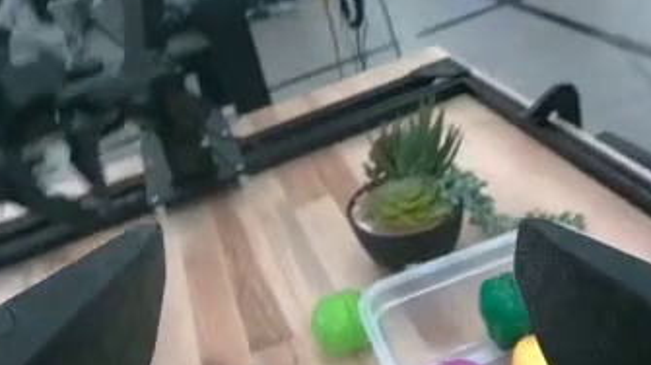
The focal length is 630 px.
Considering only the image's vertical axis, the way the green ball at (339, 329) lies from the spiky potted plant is down.
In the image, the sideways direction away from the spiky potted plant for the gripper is left.
